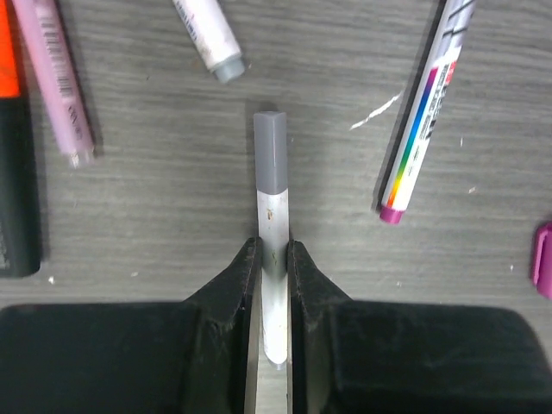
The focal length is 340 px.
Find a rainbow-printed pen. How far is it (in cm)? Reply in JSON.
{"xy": [427, 112], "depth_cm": 12.9}
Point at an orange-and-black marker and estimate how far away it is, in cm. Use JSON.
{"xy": [13, 129], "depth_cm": 11.7}
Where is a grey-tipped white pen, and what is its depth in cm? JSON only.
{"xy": [207, 39], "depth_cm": 11.2}
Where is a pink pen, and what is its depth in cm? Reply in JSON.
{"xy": [60, 78], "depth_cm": 11.3}
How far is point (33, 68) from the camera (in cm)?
11.9
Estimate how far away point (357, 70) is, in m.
0.130
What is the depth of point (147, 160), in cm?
13.5
